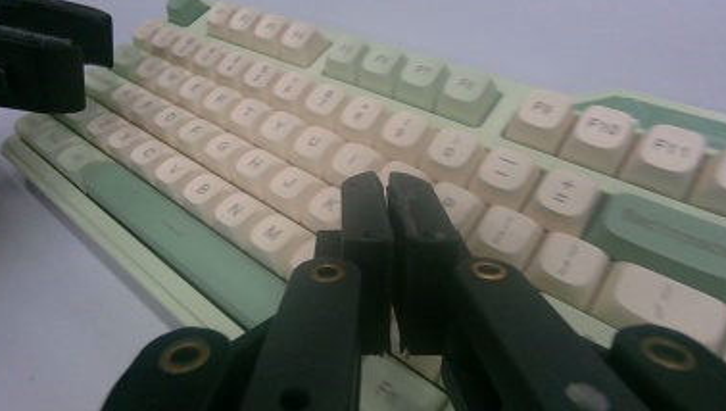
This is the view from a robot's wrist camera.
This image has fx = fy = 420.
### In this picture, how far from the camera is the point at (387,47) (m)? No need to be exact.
0.17m

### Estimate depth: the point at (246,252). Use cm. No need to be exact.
14cm

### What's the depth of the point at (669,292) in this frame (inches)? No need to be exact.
4in

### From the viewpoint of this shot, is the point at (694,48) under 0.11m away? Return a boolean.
false

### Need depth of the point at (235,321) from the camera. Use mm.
128mm

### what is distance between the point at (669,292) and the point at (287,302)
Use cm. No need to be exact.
10cm

